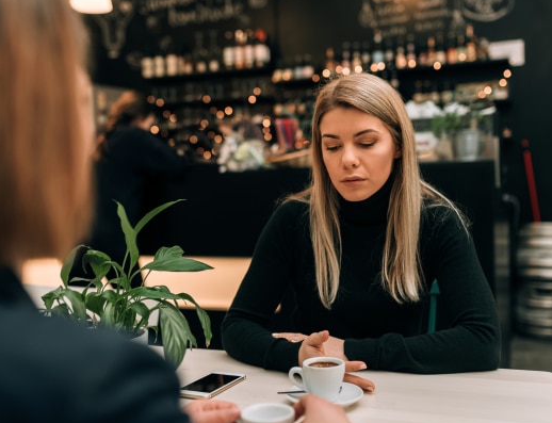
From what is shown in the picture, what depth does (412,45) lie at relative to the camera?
566cm

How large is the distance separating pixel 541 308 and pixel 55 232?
4.84 m

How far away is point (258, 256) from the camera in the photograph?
1.80 metres

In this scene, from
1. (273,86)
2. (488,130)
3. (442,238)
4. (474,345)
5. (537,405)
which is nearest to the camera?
(537,405)

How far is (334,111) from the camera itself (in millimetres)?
1845

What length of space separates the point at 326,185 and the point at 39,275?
1578 mm

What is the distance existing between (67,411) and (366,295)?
141cm

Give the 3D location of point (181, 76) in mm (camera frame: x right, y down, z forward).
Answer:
(-1032, -1481, 6586)

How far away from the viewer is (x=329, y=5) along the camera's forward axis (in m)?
6.16

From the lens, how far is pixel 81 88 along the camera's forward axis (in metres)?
0.55

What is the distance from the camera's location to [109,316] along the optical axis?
44.1 inches

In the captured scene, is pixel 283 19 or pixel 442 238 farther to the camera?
pixel 283 19

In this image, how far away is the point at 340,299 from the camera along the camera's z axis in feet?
5.82

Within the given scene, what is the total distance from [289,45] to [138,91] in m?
2.00

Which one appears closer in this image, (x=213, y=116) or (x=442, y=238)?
(x=442, y=238)

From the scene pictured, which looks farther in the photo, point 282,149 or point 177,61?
point 177,61

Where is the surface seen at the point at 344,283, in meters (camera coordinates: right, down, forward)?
(0.20, 0.21, 1.79)

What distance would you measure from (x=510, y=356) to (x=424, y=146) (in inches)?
77.4

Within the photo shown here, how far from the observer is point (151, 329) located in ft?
4.02

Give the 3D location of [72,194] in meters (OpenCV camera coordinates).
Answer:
(-0.18, -0.02, 0.53)

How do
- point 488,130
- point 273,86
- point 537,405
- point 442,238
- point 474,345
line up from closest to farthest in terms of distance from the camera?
point 537,405 → point 474,345 → point 442,238 → point 488,130 → point 273,86

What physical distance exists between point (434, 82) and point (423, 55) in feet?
0.87

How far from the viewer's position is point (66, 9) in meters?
0.53
